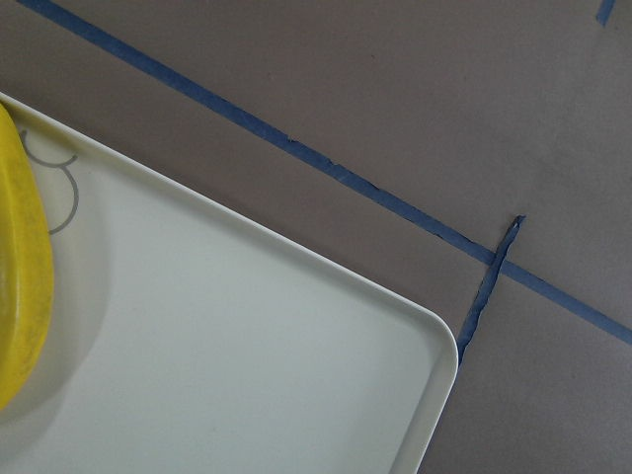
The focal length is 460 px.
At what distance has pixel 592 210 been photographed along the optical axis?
13.46 inches

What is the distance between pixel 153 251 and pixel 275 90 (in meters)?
0.125

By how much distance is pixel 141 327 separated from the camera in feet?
0.876

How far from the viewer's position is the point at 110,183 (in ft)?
0.876

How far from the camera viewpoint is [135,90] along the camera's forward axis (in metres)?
0.274

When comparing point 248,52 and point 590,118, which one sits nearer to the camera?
point 248,52

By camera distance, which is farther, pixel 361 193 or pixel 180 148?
pixel 361 193

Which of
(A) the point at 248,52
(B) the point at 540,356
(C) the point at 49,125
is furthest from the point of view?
(B) the point at 540,356

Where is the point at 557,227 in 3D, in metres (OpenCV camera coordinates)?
(0.175, -0.009, 0.334)

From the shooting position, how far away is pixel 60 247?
260 millimetres

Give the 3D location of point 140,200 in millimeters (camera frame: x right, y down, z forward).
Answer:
(-103, -23, 270)

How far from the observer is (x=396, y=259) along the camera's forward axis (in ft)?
1.001

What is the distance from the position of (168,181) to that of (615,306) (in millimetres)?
330

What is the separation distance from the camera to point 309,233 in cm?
29.3

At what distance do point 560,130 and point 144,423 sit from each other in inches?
13.53

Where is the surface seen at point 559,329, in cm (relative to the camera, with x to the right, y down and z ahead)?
(17.5, 6.5, 33.1)

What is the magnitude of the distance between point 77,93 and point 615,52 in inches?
15.17

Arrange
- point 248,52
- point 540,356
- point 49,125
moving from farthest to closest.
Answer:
point 540,356 > point 248,52 > point 49,125

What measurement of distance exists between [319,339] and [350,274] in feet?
0.149

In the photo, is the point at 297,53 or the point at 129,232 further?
the point at 297,53

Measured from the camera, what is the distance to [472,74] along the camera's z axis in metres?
0.324

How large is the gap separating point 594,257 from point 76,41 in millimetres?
378

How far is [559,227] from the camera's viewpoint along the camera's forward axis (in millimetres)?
334
